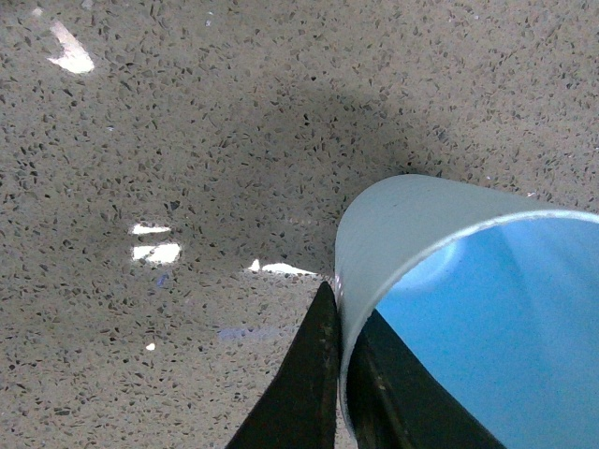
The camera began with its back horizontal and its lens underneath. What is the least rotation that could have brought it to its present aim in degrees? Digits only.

15

